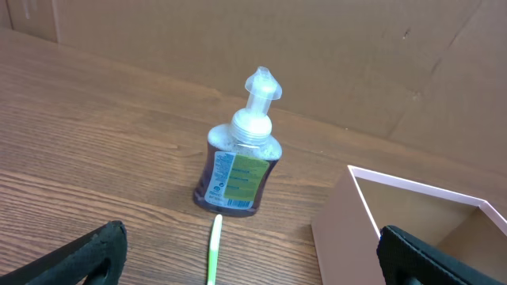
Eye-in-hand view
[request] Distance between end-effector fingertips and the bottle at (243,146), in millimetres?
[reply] 164
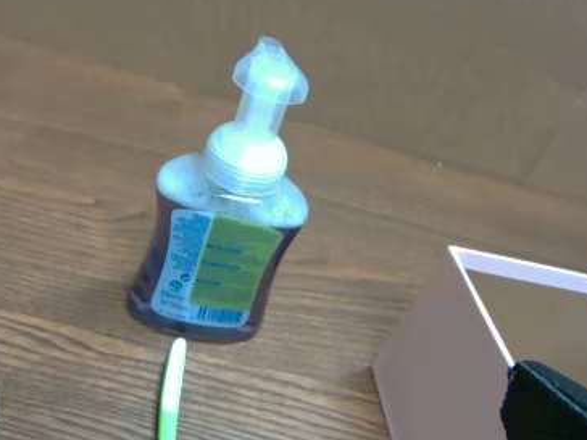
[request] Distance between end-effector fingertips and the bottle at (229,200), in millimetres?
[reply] 164
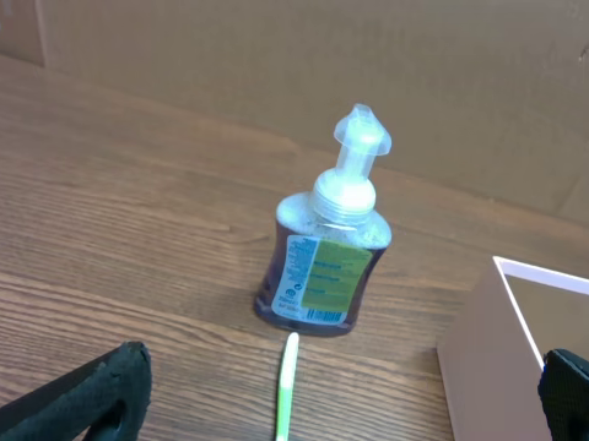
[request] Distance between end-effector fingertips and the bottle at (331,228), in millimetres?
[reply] 164
